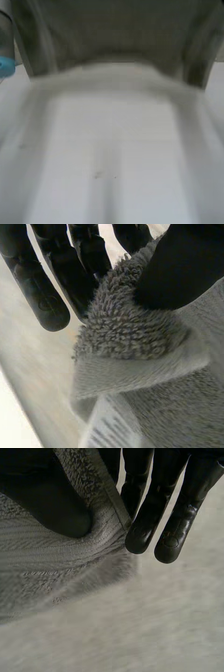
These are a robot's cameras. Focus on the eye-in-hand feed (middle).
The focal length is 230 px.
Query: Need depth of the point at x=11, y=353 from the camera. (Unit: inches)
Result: 23.2
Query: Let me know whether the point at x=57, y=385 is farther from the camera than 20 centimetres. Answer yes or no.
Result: Yes.
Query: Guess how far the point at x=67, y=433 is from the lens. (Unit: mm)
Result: 545
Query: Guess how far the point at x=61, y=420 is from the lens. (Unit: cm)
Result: 55.2
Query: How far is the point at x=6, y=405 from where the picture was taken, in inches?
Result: 21.9
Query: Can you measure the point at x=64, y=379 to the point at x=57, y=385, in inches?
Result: 0.9
